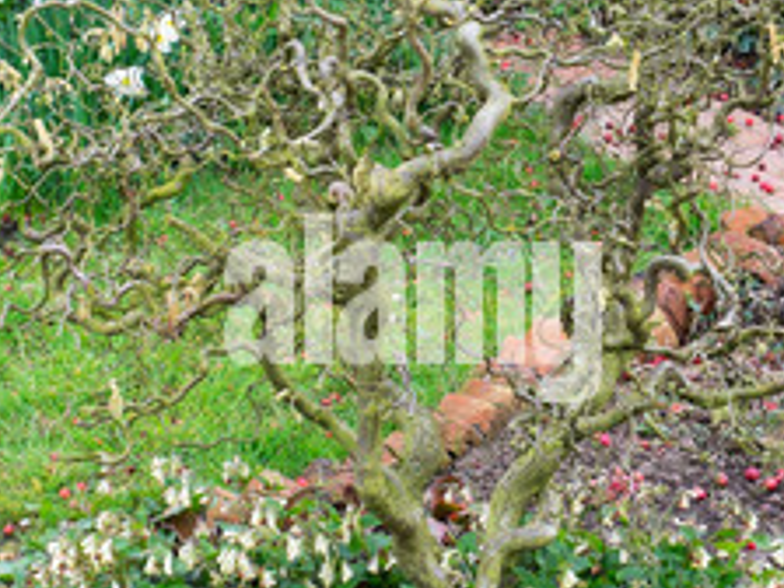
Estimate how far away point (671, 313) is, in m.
3.889
